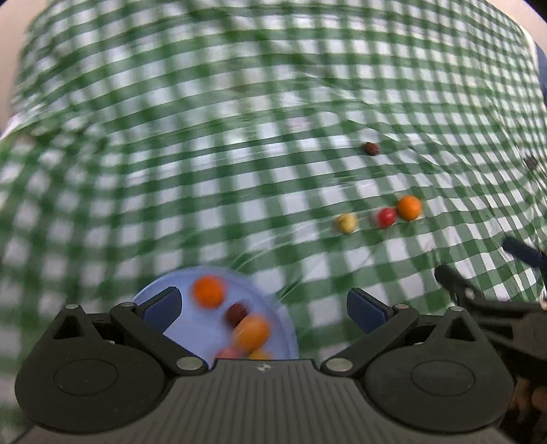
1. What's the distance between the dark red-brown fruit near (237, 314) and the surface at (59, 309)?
8.8 in
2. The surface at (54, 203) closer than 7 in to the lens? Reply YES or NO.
NO
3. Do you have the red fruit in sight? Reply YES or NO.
YES
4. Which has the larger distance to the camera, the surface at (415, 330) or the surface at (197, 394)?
the surface at (415, 330)
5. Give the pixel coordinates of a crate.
not in the image
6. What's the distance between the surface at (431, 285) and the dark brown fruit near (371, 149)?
10.0 in
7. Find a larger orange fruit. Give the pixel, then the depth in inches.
(252, 333), 9.3 in
